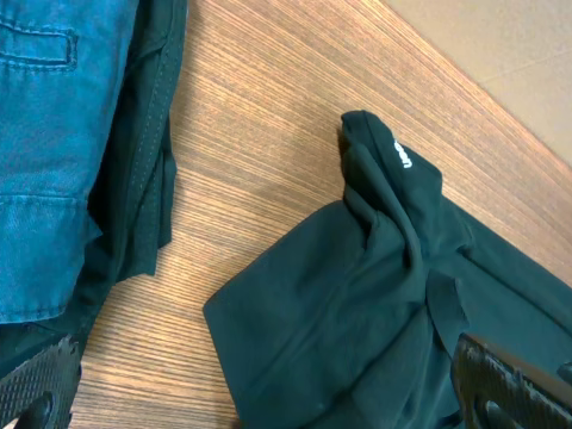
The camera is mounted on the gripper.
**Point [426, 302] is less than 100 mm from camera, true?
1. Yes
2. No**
2.

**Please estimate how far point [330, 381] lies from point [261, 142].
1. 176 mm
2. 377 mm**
1.

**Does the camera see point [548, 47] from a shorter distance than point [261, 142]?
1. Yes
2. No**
2.

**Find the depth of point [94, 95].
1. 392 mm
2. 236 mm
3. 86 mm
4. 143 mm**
4.

